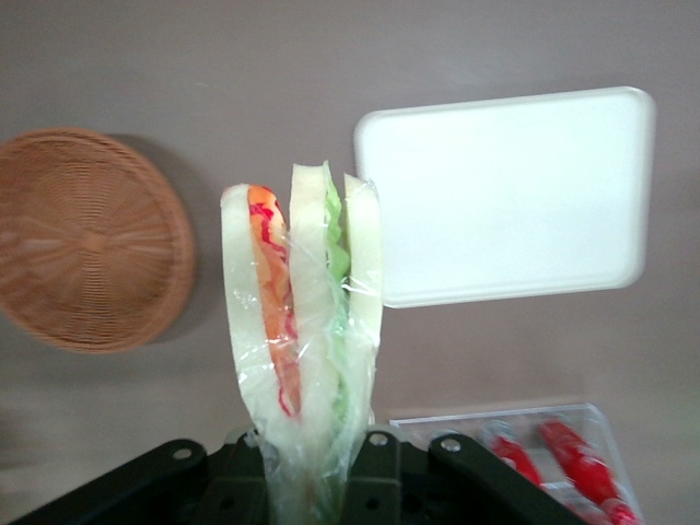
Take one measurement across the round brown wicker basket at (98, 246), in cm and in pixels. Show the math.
True size ≈ 29.0 cm
Opposite edges: (97, 132), (97, 352)
Size in the image = 352 − 132 = 220 px
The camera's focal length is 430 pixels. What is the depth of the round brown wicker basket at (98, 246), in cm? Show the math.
Distance = focal length × true size / size in the image = 430 × 29.0 / 220 = 56.7 cm
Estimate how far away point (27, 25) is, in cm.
52.1
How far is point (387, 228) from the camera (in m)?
0.58
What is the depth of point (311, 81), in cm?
53.7
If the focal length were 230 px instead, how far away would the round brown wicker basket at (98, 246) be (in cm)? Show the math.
Distance = focal length × true size / size in the image = 230 × 29.0 / 220 = 30.3 cm
